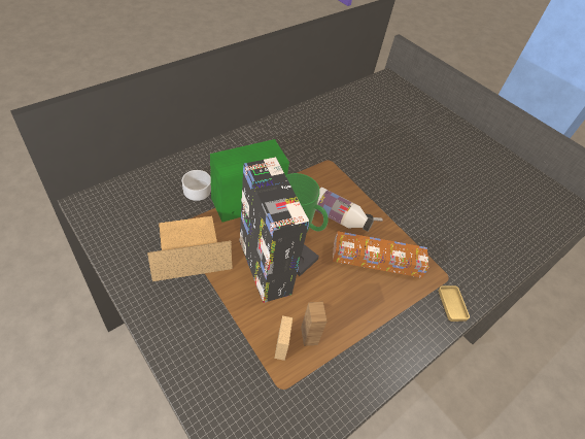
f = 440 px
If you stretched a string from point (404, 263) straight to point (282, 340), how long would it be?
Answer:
32.9 centimetres.
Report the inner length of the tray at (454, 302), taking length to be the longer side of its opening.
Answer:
7.1 centimetres.
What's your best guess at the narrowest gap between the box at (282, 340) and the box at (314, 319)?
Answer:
2.6 centimetres.
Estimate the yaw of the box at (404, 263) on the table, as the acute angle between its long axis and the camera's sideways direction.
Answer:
8°.
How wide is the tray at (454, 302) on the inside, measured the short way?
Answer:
3.8 centimetres.
